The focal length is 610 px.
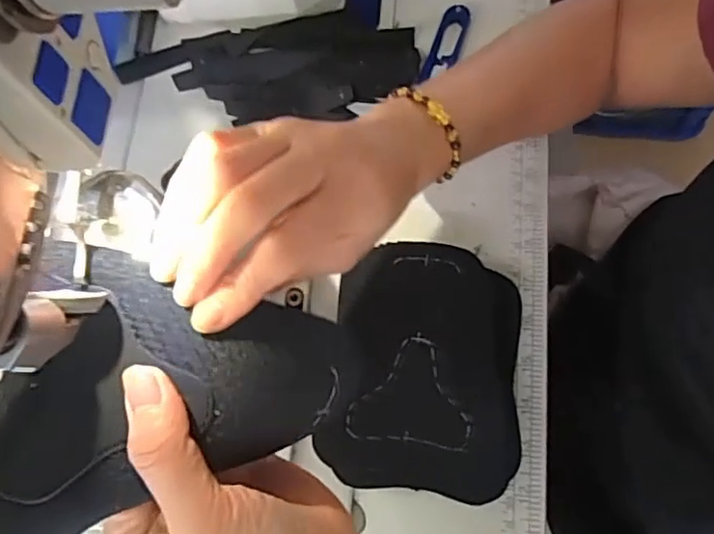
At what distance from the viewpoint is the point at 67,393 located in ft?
0.776

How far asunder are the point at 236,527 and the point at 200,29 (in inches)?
14.91

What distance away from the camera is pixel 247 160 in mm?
213

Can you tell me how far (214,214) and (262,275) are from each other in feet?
0.085

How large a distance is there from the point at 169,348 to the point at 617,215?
1.494 feet

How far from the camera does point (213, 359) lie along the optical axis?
228mm

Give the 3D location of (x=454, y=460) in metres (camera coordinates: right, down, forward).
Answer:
(0.056, 0.110, 0.343)

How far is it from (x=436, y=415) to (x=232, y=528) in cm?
16.2

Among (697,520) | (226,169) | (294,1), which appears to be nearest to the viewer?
(226,169)

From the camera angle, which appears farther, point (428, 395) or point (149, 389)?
point (428, 395)

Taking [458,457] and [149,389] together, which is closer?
[149,389]

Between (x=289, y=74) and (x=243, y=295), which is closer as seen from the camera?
(x=243, y=295)

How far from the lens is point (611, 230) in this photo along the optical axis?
1.781 ft

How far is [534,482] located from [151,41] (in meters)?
0.421

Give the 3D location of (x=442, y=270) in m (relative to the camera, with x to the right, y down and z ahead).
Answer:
(0.053, 0.002, 0.370)

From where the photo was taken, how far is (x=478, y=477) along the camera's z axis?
34.4cm

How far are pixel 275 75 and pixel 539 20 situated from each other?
185 mm

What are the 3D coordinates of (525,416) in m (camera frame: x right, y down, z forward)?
(0.104, 0.093, 0.369)

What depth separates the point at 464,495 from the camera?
0.352 m

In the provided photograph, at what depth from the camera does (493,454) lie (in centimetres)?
33.5

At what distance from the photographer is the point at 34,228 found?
167 mm

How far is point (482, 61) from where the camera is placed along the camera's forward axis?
0.340 meters

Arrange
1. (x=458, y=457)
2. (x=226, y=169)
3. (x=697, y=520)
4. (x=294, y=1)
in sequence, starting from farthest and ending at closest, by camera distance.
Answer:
(x=294, y=1) → (x=458, y=457) → (x=697, y=520) → (x=226, y=169)
